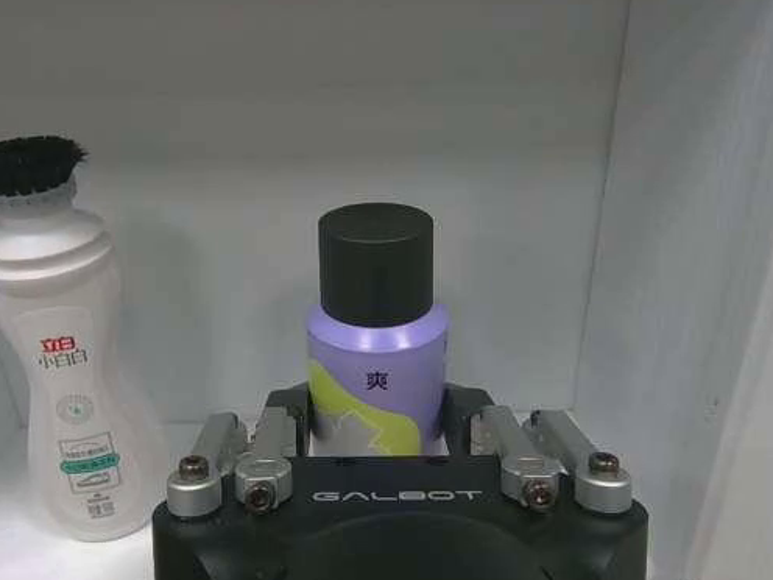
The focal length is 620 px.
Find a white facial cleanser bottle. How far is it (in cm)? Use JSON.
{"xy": [50, 284], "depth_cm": 18.4}
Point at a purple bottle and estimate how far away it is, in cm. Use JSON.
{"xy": [379, 328], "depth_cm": 19.2}
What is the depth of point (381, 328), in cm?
19.2
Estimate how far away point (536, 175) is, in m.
0.249
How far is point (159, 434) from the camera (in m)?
0.230
